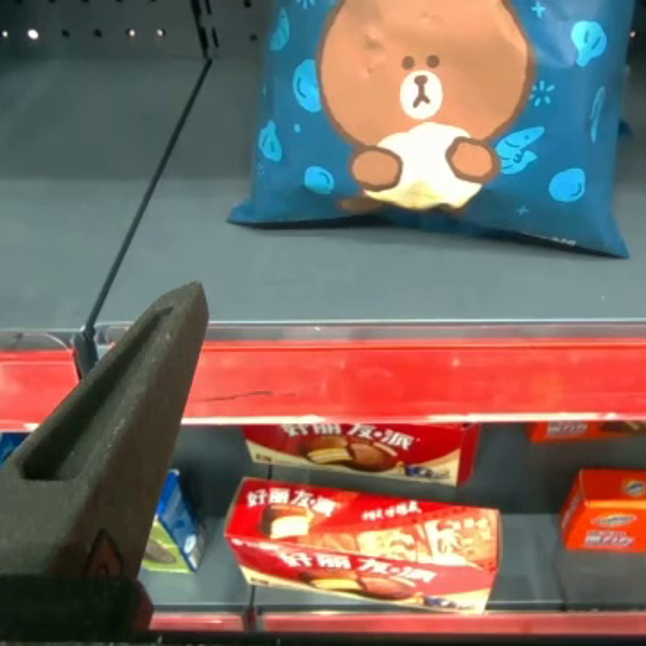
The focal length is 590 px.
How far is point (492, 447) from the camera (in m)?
0.698
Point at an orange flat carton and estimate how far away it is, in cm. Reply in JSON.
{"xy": [639, 512], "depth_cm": 60.5}
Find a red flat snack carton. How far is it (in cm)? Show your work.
Pixel: (359, 526)
Opposite edges: (227, 529), (498, 562)
Span in the image = sqrt((498 - 227)**2 + (562 - 529)**2) = 273 px
Actual span ~ 25.1 cm
Depth = focal length * actual span / span in the image = 590 * 25.1 / 273 = 54.2 cm
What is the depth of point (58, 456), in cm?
8.1
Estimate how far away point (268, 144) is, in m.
0.280
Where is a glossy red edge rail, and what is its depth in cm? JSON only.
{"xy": [415, 375], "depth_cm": 28.7}
